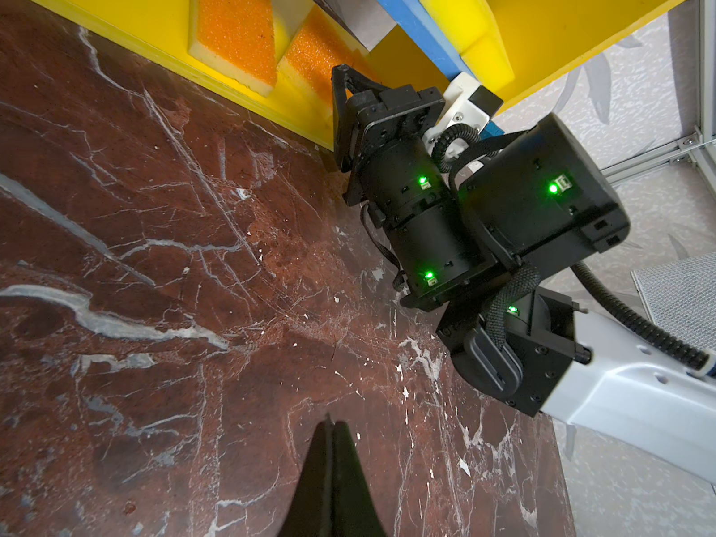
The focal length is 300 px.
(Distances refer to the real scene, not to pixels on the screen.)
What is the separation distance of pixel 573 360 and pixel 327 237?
0.210 meters

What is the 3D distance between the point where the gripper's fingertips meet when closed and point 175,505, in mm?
132

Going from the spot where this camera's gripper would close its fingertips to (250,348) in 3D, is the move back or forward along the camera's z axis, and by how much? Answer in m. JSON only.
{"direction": "forward", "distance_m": 0.119}

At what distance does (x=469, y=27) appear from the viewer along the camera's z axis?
0.792 ft

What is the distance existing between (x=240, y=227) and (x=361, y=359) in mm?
161

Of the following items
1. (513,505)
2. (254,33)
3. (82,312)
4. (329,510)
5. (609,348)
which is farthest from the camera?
(513,505)

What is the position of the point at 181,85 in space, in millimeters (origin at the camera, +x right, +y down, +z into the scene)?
(-141, -136, 226)

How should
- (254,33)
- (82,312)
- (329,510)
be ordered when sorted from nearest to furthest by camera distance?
(329,510) < (82,312) < (254,33)

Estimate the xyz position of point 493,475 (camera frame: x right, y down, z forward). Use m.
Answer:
(0.180, 0.261, 0.424)

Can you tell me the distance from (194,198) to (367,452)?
9.62 inches

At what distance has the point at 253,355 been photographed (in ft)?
0.698

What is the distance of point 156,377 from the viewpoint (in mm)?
165

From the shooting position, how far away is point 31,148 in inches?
5.83

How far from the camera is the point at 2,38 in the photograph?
0.150 meters

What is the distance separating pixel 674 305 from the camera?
2.040 ft

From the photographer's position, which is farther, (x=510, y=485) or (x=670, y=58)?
(x=670, y=58)

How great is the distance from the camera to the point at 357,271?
1.063 ft

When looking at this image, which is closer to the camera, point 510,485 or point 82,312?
point 82,312

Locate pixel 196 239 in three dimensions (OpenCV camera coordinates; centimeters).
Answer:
(-11.5, -1.9, 20.3)

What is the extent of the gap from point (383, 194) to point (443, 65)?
10.7 centimetres

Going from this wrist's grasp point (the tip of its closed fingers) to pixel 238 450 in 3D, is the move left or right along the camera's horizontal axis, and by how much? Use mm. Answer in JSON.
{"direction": "left", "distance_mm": 69}

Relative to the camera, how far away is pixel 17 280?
132mm

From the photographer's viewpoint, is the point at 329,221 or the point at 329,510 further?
the point at 329,221

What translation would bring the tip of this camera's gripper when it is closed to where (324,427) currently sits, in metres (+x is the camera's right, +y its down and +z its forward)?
(-0.001, -0.006, -0.004)

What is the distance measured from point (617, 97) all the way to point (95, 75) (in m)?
0.839

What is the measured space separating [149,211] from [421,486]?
33.6 cm

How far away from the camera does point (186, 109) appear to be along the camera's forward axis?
224 mm
